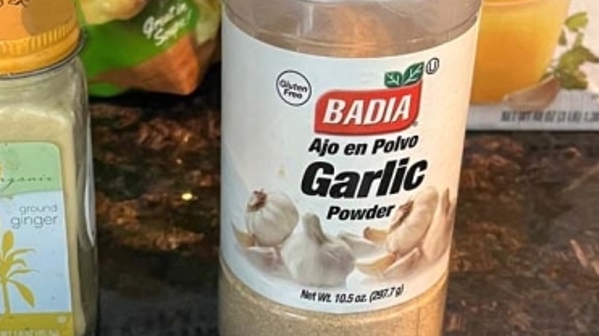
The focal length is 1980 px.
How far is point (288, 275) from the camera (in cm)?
58.0
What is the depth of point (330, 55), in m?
0.54
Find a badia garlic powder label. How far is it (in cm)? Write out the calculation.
Position in the image: (341, 170)
Endpoints: (314, 310), (360, 60)
Size in the image = √((360 − 314)² + (310 − 60)²) = 254 px
Actual size ≈ 7.2 cm
Distance from the camera = focal length × actual size ÷ size in the image = 1980 × 7.2 ÷ 254 = 56.1 cm
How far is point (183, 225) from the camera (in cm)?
69.9
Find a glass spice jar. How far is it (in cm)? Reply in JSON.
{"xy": [13, 165], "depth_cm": 59.5}
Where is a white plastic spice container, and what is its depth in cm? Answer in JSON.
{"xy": [344, 81], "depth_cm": 54.4}
